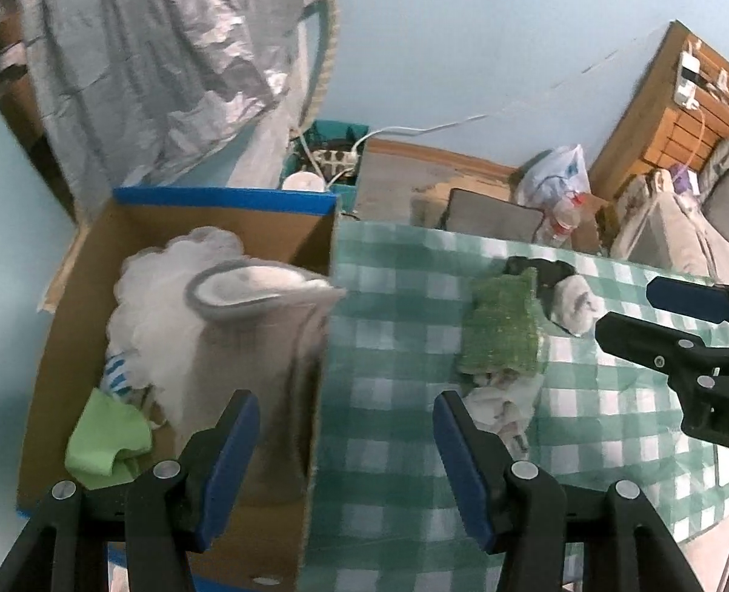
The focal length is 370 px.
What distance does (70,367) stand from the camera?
0.242 m

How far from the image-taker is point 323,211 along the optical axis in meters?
0.306

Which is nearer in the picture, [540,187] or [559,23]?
[559,23]

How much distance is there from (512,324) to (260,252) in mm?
254

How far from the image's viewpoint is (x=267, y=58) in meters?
0.519

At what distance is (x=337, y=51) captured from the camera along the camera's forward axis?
1049mm

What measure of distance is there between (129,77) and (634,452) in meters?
0.724

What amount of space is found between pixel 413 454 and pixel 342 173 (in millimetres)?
1095

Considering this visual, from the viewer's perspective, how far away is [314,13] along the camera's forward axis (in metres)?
0.926

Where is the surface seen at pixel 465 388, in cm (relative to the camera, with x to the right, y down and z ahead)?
(9.8, 8.9, 34.1)

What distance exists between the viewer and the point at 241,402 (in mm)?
104

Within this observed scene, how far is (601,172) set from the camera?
3.975 feet

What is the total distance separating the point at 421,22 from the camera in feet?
3.037

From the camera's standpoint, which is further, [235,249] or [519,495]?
[235,249]

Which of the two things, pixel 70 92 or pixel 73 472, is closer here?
pixel 73 472

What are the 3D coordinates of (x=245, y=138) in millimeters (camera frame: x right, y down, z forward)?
(-290, -390, 823)

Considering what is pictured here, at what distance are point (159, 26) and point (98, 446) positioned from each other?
1.547 feet

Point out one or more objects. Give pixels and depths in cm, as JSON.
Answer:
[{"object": "box", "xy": [177, 353], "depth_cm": 23.0}, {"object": "wall", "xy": [468, 44], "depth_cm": 96.6}]
